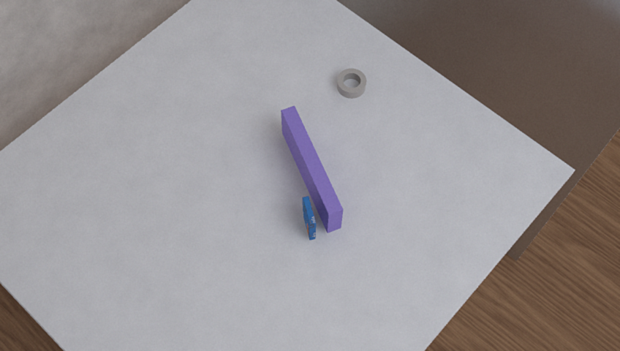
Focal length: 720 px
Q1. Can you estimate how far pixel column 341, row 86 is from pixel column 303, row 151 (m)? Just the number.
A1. 0.185

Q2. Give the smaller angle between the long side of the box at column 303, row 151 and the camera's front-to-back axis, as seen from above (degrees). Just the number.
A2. 23

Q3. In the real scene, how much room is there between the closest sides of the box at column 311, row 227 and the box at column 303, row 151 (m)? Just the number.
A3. 0.014

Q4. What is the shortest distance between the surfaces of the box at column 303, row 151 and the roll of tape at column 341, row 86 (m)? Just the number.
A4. 0.108

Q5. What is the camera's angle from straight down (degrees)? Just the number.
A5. 27

